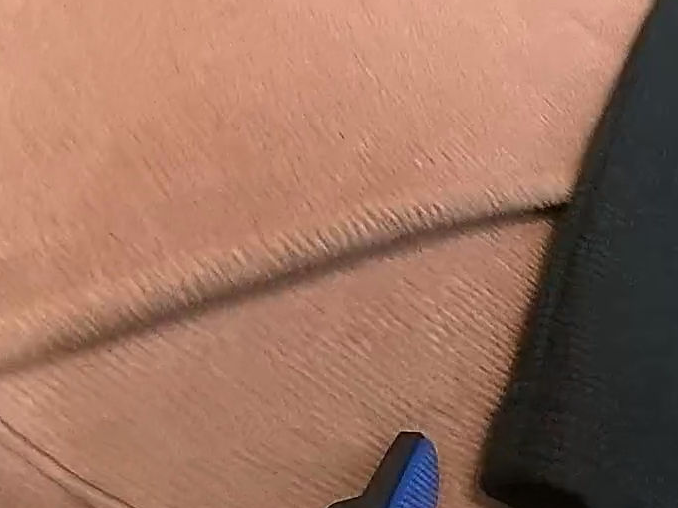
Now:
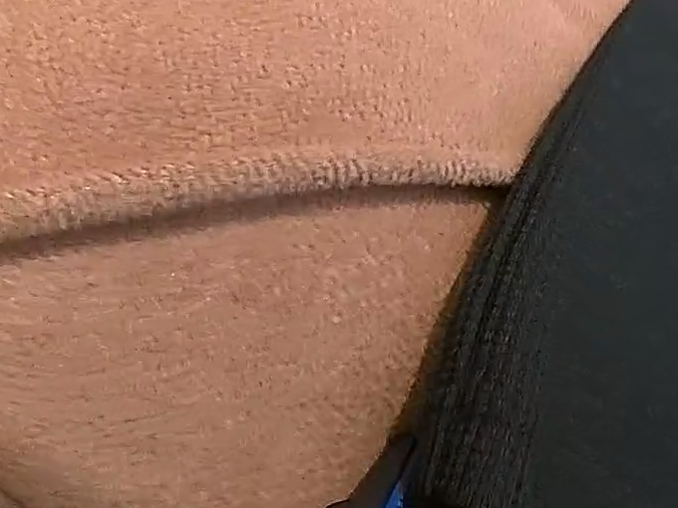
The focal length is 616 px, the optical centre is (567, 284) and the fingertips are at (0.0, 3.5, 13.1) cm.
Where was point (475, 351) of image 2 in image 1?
[548, 352]
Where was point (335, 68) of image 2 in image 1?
[402, 124]
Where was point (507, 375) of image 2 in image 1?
[578, 370]
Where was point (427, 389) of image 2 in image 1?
[511, 386]
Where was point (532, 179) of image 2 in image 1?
[586, 194]
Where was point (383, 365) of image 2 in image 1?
[480, 369]
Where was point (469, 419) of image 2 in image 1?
[547, 410]
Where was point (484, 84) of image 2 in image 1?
[533, 115]
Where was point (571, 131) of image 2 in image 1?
[616, 143]
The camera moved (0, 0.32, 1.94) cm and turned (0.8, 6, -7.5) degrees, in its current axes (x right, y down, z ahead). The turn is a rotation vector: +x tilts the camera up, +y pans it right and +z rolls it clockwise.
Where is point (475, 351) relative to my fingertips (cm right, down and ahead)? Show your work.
Match in image 1: (548, 352)
Lens distortion: small
Corrected for the turn = (548, 352) rotated by (-0.8, -6, 7.5) degrees = (474, 354)
Shift in y = 354 − 351 = 3 px, too small to triangulate
Estimated depth ≈ 12.0 cm
Right of the camera = (x − centre x) × depth / focal length = (475 − 567) × 12.0 / 616 = -1.8 cm
Down from the camera = (y − centre y) × depth / focal length = (351 − 284) × 12.0 / 616 = 1.3 cm
From the fingertips = (right, down, depth) − fingertips = (-1.8, 1.3, 12.0) − (0.0, 3.5, 13.1) = (-1.8, -2.2, -1.1) cm
Between the fingers? no
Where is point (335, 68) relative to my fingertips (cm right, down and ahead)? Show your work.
Match in image 1: (402, 124)
Lens distortion: too large to triangulate
Estimated depth ≈ 11.5 cm
Right of the camera ≈ -4.8 cm
Down from the camera ≈ -4.5 cm
From the fingertips = (right, down, depth) − fingertips = (-4.8, -4.5, 11.5) − (0.0, 3.5, 13.1) = (-4.8, -8.0, -1.6) cm
Between the fingers? no
